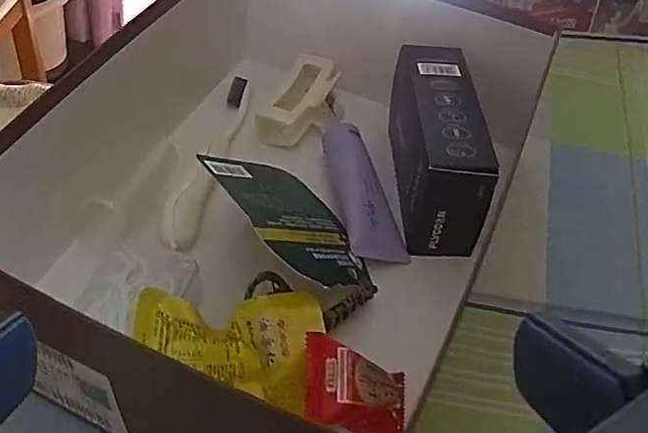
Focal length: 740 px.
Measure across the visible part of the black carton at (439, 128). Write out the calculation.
Real span ≈ 15.0 cm
Opposite edges: (427, 46), (459, 257)
Span in pixels = √((459 - 427)² + (257 - 46)²) = 213 px
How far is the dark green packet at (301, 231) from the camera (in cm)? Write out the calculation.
Real span ≈ 11.7 cm
Opposite edges: (244, 161), (358, 302)
Span in pixels = √((358 - 244)² + (302 - 161)²) = 181 px
Depth = focal length · real span / span in pixels = 740 · 11.7 / 181 = 47.8 cm
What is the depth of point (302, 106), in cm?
55.2
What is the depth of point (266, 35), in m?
0.611
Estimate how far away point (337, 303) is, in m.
0.424
